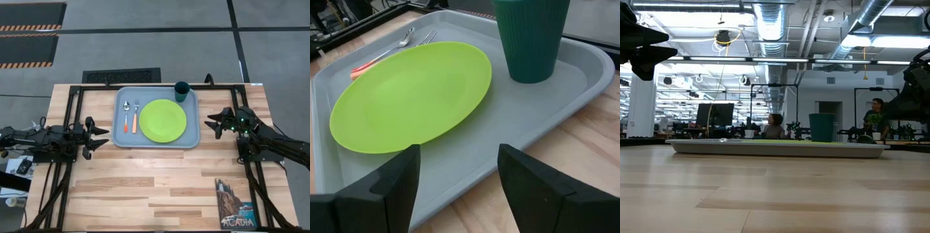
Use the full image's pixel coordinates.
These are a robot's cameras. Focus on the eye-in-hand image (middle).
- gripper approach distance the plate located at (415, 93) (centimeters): 23.1
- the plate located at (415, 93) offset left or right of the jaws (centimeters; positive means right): -5.1
